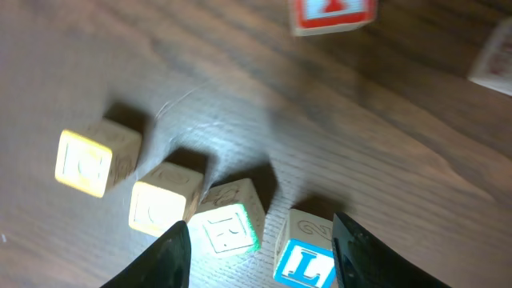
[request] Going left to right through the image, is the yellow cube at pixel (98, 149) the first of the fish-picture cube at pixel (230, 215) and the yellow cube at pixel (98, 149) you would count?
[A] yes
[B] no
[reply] A
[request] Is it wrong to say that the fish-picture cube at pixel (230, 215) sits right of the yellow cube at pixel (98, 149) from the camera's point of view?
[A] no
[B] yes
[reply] A
